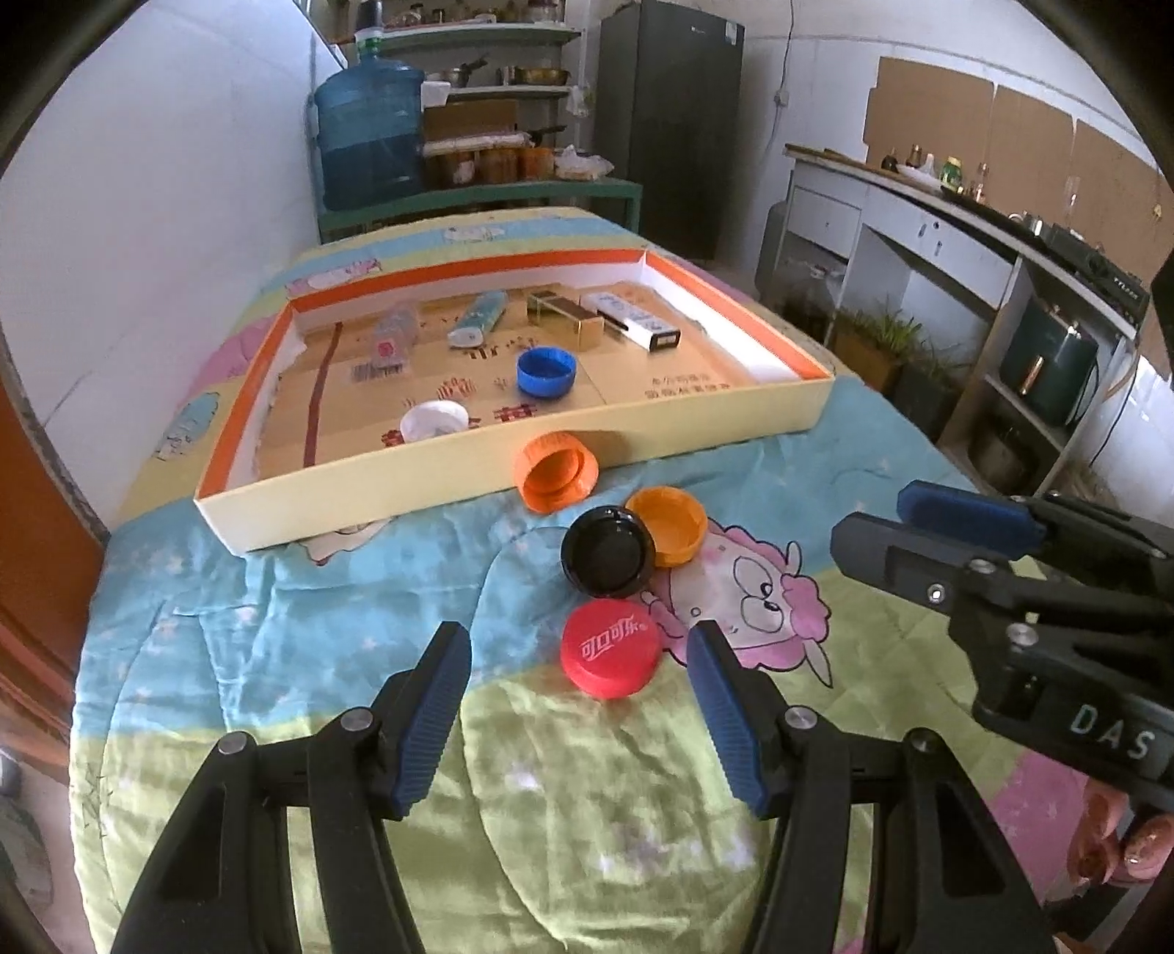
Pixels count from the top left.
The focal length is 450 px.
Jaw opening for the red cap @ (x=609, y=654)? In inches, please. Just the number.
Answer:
1.1
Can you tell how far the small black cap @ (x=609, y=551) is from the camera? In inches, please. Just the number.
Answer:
5.7
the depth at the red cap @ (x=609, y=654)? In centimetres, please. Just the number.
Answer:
12.2
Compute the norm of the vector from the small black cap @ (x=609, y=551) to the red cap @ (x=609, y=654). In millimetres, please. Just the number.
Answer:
35
